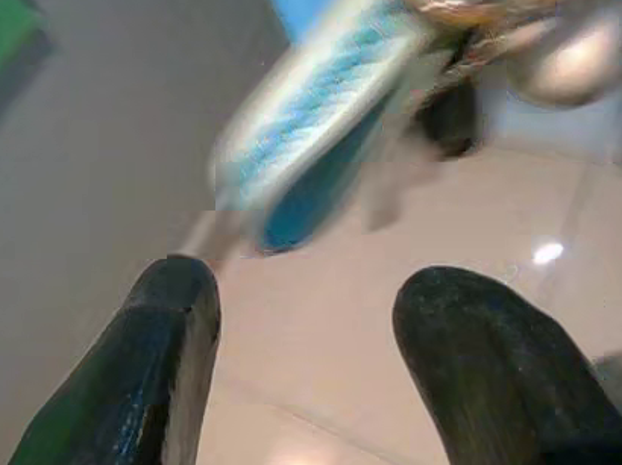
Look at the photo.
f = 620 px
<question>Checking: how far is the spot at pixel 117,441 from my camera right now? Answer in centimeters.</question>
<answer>5.9 centimeters.</answer>
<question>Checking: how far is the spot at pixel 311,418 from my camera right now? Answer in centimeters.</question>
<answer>89.9 centimeters.</answer>
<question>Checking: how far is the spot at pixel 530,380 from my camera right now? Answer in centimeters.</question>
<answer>6.9 centimeters.</answer>
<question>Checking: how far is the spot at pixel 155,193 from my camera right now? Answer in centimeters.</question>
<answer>87.9 centimeters.</answer>
